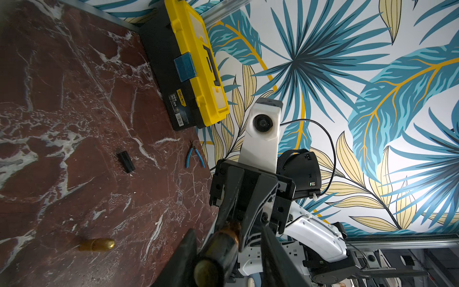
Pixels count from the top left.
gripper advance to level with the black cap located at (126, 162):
26 cm
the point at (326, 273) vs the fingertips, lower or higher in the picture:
lower
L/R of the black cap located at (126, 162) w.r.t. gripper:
left
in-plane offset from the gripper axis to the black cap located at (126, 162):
24 cm to the left and 12 cm down
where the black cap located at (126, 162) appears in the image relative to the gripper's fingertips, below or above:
above
